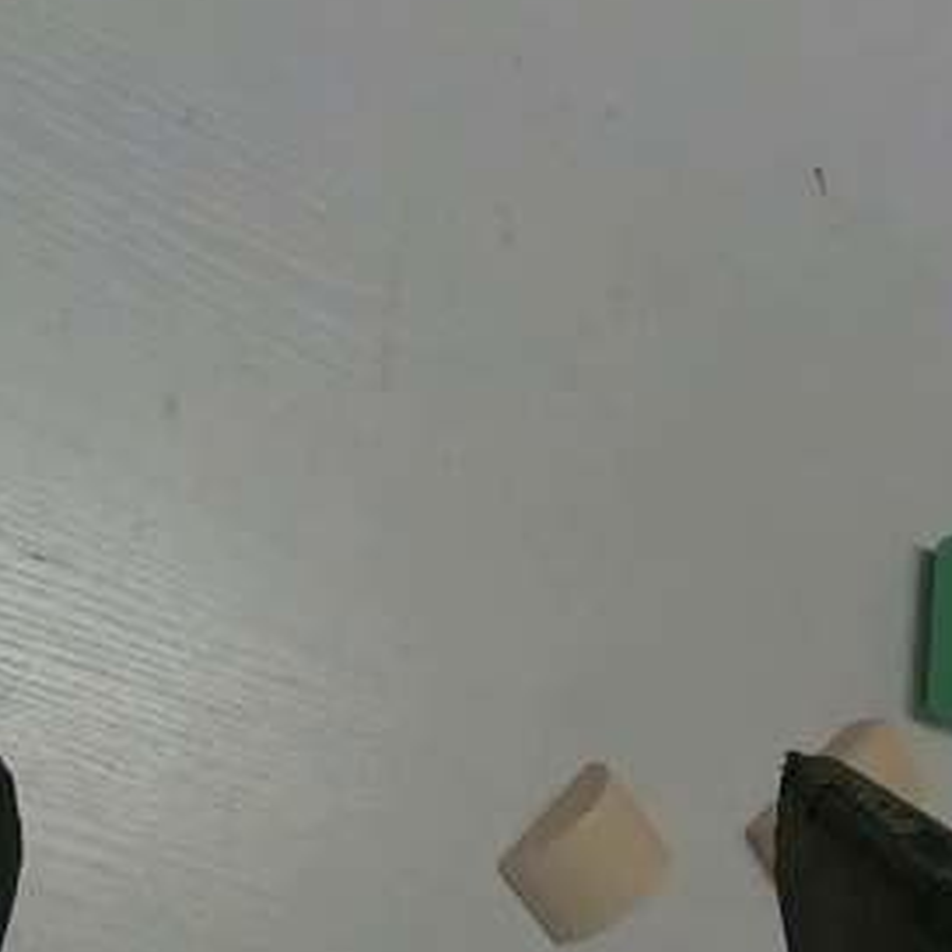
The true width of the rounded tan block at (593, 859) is 4.0 centimeters.
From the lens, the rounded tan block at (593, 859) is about 36.3 centimeters away.
